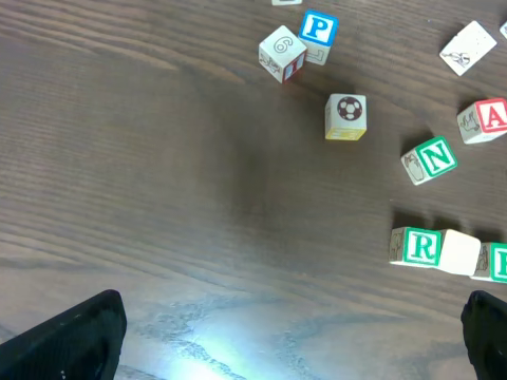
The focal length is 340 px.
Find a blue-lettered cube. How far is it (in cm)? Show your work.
Pixel: (320, 24)
Opposite edges: (299, 32), (332, 43)
Apparent size = sqrt((332 - 299)**2 + (43 - 32)**2) = 35 px
Actual size ~ 3.0 cm
Depth = focal length * actual size / apparent size = 340 * 3.0 / 35 = 29.1 cm
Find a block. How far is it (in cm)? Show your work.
Pixel: (470, 45)
Opposite edges: (456, 36), (477, 59)
Apparent size = sqrt((477 - 456)**2 + (59 - 36)**2) = 31 px
Actual size ~ 2.9 cm
Depth = focal length * actual size / apparent size = 340 * 2.9 / 31 = 31.8 cm
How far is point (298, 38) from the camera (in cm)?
29.5
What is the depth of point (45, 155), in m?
0.29
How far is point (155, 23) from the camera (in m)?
0.32
